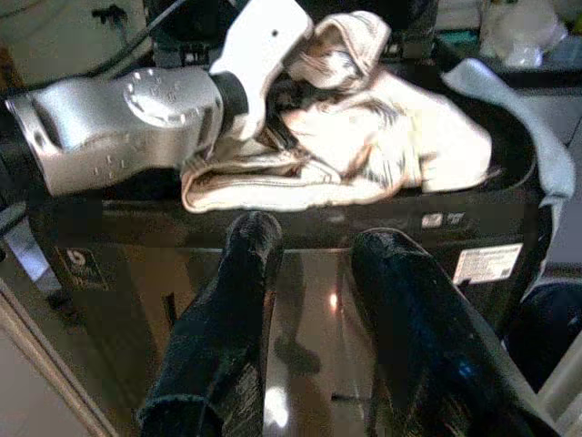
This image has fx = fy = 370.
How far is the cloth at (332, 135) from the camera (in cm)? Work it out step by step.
Real span ≈ 14.5 cm
Edges: (321, 22), (340, 204)
Apparent span = √((340 - 321)² + (204 - 22)²) = 183 px
Distance from the camera = focal length × real span / apparent span = 370 × 14.5 / 183 = 29.3 cm
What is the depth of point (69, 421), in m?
0.54
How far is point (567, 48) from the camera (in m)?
0.83
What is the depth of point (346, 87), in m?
0.31
